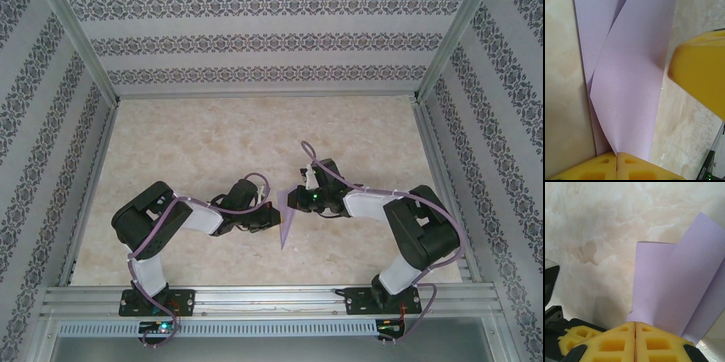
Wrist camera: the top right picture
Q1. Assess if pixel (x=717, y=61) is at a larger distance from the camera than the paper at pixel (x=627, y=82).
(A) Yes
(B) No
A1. (B) No

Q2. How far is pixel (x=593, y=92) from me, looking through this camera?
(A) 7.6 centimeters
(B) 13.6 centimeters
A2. (A) 7.6 centimeters

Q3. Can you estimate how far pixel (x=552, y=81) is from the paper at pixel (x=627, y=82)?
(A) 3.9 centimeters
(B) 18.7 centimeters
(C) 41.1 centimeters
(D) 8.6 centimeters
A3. (A) 3.9 centimeters

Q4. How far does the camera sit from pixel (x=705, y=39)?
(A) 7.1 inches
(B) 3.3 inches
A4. (B) 3.3 inches

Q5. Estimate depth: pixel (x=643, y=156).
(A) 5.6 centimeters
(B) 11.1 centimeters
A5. (B) 11.1 centimeters

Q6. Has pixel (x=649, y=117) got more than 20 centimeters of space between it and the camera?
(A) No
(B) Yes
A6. (A) No

